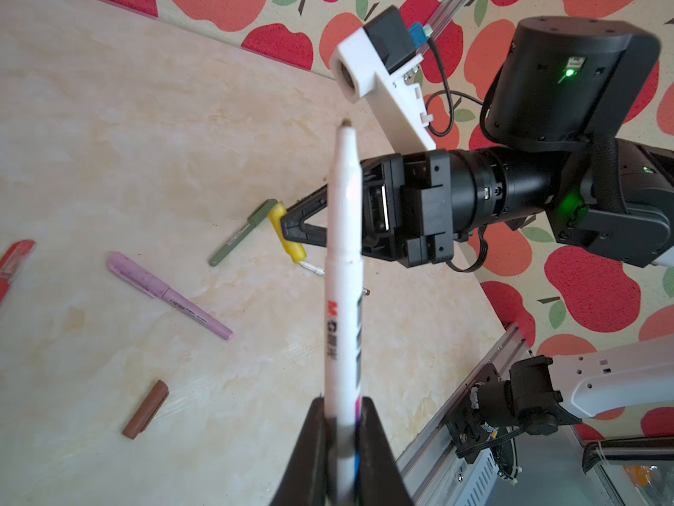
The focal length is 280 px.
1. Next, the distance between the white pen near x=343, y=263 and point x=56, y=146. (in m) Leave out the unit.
0.389
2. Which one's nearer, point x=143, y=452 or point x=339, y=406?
point x=339, y=406
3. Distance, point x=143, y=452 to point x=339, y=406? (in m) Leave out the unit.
0.259
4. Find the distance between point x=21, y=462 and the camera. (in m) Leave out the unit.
0.205
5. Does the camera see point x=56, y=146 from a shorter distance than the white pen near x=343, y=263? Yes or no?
No.
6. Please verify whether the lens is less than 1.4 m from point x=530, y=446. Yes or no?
Yes.
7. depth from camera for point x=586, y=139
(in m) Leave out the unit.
0.176
